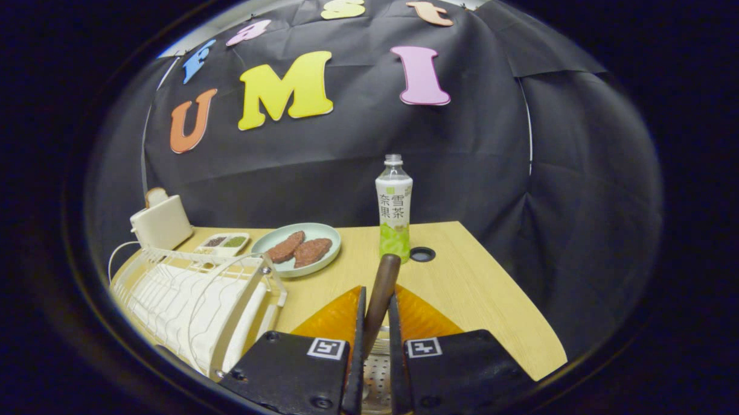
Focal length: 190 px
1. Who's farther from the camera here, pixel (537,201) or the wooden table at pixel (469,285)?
Pixel (537,201) is the more distant one.
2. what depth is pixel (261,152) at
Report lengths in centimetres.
Roughly 52.7 centimetres.
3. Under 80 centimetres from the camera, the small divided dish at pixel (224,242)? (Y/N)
Y.
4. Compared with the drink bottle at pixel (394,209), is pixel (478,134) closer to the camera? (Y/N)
N.
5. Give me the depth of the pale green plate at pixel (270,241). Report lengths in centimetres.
Approximately 42.4 centimetres.
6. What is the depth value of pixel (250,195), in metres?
It's roughly 0.568 metres from the lens.
